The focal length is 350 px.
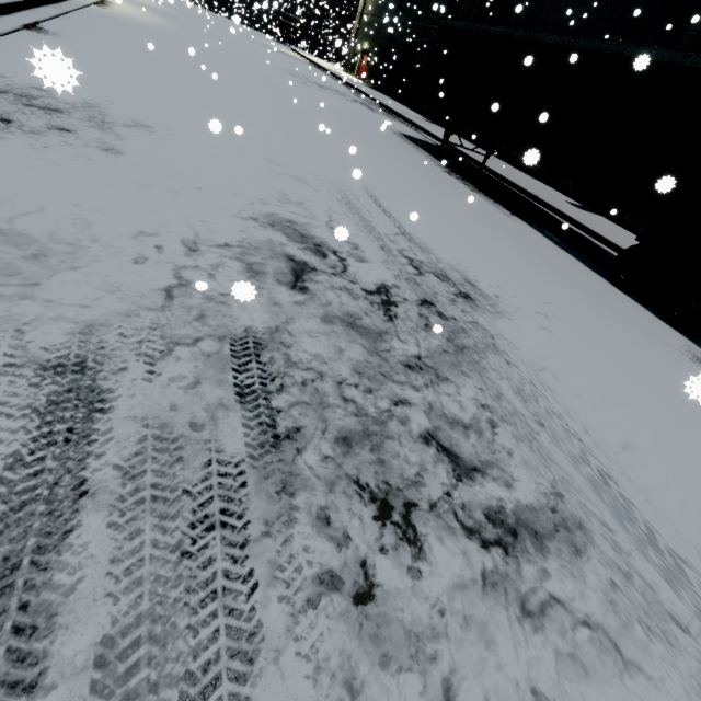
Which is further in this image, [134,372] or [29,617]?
[134,372]

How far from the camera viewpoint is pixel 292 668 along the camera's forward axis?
55.3 inches

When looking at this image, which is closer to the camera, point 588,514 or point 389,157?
point 588,514

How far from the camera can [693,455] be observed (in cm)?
360

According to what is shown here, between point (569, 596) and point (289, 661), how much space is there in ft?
5.36

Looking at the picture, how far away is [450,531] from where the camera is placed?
2076 millimetres

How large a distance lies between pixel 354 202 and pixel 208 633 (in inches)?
241

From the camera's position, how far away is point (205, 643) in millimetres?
1388

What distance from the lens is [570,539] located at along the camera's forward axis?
2316mm

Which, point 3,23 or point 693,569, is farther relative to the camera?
point 3,23

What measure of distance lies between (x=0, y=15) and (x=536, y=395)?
1280 cm

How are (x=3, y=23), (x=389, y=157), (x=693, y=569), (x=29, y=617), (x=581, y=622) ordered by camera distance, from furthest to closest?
1. (x=389, y=157)
2. (x=3, y=23)
3. (x=693, y=569)
4. (x=581, y=622)
5. (x=29, y=617)

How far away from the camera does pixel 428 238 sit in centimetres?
604

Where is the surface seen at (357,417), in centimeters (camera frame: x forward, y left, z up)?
(249, -5, -48)

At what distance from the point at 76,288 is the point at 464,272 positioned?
4.75 m

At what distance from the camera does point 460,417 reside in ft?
9.40

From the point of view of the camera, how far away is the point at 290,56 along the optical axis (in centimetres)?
3186

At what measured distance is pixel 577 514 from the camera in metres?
2.50

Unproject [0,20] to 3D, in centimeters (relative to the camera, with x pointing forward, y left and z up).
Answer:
(728, 727, 686)

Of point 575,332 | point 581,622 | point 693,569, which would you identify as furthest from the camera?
point 575,332

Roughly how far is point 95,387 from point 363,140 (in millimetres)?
11642

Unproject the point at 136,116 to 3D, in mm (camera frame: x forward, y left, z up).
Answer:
(5793, 3539, 3865)

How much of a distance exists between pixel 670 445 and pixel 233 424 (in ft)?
14.1
